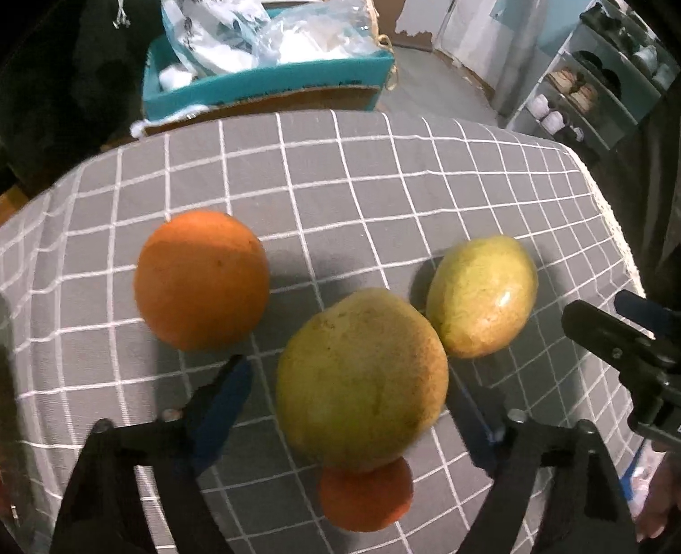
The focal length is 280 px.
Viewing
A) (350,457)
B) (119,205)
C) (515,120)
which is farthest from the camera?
(515,120)

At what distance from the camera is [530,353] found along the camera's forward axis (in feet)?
0.55

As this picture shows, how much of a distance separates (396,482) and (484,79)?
5.791 ft

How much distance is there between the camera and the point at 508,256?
123 millimetres

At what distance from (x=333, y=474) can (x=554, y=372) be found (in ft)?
0.63

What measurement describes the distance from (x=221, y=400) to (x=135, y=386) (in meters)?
0.08

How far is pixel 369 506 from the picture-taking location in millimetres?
82

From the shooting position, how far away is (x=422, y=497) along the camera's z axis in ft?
0.38

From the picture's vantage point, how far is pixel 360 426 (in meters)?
0.07

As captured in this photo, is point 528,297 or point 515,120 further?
point 515,120

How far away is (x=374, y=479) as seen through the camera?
0.289 ft

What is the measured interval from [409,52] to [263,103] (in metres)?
1.45

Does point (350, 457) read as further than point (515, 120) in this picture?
No

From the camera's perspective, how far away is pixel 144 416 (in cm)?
10.2

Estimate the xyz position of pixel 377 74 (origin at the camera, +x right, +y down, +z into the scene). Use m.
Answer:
(0.053, -0.299, 0.324)

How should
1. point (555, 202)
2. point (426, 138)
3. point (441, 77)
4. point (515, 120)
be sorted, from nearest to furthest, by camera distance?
point (426, 138) → point (555, 202) → point (515, 120) → point (441, 77)

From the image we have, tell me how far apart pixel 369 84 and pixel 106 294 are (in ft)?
1.35

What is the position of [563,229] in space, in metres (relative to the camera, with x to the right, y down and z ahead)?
(0.239, -0.053, 0.221)

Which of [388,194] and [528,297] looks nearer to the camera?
[528,297]

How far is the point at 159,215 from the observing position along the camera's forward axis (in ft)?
0.47

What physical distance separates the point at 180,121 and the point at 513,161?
0.38 m

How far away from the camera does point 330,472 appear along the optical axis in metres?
0.09

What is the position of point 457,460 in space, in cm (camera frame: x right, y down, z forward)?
(7.1, 11.0, 12.9)
